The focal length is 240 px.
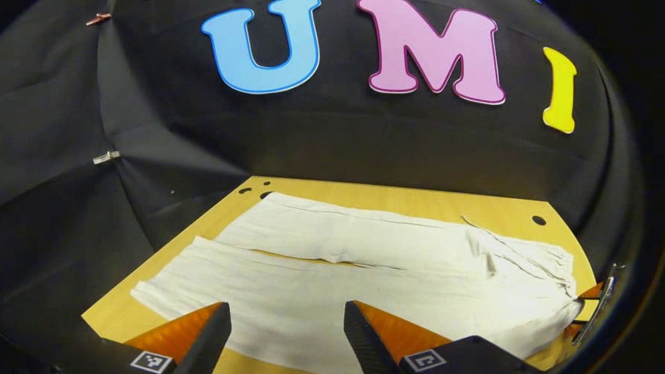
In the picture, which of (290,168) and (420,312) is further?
(290,168)

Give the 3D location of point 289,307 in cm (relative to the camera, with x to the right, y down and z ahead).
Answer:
(-6.2, 22.1, 33.4)

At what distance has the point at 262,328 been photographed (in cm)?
29.0

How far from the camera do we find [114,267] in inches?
23.30

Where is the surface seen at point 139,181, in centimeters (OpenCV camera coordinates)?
(-71.1, -3.7, 66.8)

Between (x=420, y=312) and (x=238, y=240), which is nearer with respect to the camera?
(x=420, y=312)

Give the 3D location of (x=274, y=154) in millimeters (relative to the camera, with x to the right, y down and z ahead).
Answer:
(-177, -118, 713)

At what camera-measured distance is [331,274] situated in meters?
0.404

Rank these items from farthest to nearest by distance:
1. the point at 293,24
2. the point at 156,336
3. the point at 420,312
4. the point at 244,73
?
the point at 244,73
the point at 293,24
the point at 420,312
the point at 156,336

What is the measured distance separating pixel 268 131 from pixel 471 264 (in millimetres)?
649

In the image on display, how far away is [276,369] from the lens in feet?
0.737

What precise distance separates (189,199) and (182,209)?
0.059 m

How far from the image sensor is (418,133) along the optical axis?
57.3 cm

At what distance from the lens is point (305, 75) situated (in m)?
0.523

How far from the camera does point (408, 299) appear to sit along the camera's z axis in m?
0.343

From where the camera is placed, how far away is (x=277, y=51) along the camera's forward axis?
1.612ft

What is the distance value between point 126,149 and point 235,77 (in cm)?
51.9

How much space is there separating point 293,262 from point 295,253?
0.031 metres

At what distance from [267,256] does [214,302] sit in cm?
15.6

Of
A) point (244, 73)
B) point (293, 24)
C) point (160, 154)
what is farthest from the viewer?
point (160, 154)

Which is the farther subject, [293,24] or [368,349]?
[293,24]

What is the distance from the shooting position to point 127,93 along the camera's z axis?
0.555 metres

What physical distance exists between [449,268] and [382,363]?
0.399m
